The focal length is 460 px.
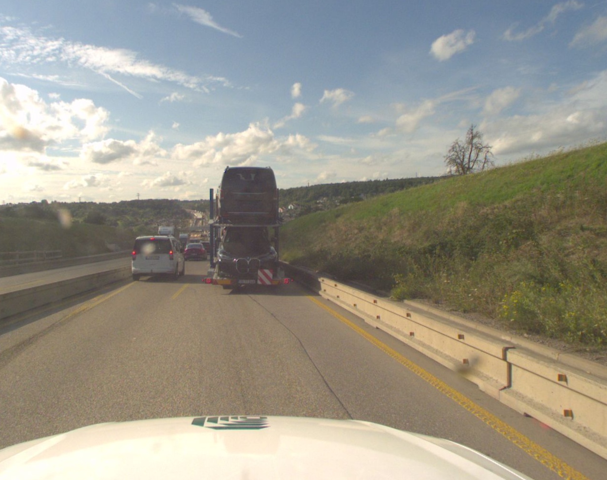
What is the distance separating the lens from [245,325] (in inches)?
328

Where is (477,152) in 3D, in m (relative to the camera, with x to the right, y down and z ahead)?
(26.53, -13.69, 79.46)

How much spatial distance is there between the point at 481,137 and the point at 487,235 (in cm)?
6888

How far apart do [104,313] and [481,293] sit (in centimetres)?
763

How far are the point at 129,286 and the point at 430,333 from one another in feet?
38.8

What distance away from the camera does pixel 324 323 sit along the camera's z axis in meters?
8.60

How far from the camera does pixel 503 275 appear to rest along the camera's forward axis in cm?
917

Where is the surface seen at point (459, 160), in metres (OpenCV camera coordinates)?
(24.53, -12.87, 81.88)

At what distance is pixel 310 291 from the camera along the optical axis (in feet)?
46.1

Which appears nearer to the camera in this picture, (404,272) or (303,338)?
(303,338)

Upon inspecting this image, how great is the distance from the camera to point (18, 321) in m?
8.30

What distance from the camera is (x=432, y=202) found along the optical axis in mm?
34358

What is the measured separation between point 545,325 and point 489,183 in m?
24.4

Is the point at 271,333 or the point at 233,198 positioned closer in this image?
the point at 271,333

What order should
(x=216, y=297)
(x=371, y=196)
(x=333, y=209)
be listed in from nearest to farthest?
(x=216, y=297), (x=371, y=196), (x=333, y=209)

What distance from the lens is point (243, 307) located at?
10388mm

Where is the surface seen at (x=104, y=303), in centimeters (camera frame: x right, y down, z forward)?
(-506, 159, 1096)

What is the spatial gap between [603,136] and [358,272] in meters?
15.5

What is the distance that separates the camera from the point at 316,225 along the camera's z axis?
198 feet

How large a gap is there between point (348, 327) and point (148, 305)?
512cm

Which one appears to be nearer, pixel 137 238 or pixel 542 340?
pixel 542 340

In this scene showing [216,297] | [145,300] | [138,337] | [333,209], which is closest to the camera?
[138,337]

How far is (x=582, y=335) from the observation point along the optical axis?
22.3 ft
